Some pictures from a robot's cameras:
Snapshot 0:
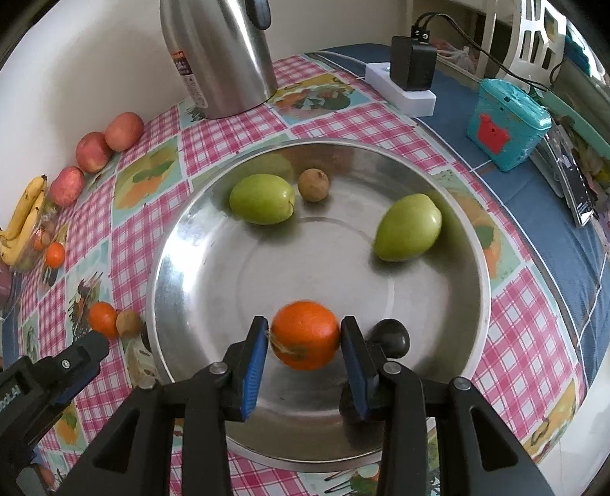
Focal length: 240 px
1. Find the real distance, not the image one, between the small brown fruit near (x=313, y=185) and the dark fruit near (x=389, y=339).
121 millimetres
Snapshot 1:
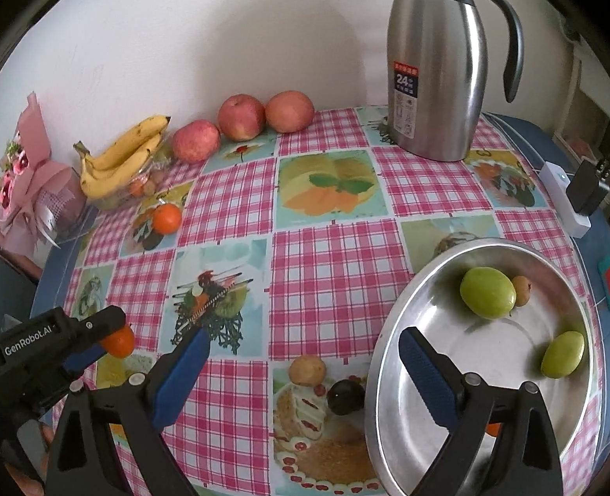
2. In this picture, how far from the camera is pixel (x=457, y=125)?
209 millimetres
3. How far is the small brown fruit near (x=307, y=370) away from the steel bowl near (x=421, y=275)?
101 millimetres
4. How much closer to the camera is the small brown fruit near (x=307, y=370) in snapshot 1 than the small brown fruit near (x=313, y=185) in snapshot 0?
33 millimetres
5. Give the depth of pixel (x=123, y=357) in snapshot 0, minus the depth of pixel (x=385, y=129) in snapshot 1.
-150 millimetres
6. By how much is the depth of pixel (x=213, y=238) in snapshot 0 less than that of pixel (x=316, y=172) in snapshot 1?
81 millimetres
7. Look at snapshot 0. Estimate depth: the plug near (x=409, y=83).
206 millimetres
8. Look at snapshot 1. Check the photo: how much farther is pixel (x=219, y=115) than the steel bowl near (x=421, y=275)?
163 millimetres
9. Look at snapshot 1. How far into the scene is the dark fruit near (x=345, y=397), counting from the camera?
132 millimetres
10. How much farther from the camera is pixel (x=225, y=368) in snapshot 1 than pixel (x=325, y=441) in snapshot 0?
67 millimetres
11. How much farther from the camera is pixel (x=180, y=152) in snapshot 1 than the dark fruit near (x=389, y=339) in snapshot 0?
187 millimetres
